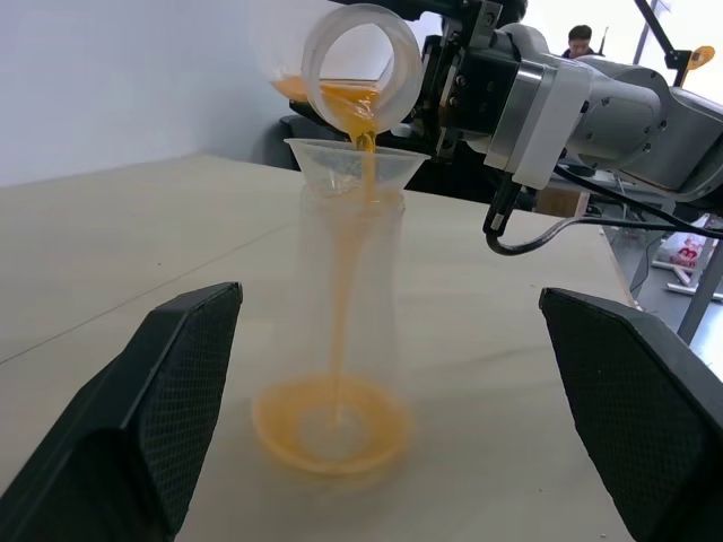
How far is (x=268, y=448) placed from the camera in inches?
8.82

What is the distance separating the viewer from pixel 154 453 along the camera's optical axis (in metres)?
0.061

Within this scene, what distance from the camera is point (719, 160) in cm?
24.2

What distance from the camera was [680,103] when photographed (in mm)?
236

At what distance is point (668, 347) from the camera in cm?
6.8

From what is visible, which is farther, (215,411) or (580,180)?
(580,180)

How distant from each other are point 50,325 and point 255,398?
0.171 m

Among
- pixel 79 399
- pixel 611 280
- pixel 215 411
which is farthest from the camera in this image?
pixel 611 280

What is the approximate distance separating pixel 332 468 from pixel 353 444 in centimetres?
1.8

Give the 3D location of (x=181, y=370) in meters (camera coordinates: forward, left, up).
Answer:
(0.068, 0.028, -0.015)

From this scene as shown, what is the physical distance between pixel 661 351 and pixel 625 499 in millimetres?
25

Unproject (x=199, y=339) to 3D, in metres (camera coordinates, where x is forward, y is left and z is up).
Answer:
(0.076, 0.028, -0.011)

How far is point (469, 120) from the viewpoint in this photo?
0.660 ft

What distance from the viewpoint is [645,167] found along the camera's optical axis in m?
0.253

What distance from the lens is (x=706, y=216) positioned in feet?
0.950

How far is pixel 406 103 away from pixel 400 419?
6.63 inches

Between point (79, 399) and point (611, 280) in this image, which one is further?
point (611, 280)

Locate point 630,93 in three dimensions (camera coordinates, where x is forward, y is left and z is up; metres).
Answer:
(0.227, -0.139, 0.093)

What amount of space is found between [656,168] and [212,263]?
364 millimetres

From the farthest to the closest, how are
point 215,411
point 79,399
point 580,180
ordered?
point 580,180, point 215,411, point 79,399

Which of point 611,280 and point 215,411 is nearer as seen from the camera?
point 215,411

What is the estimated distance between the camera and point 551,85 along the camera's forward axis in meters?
0.188

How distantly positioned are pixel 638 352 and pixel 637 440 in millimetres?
13
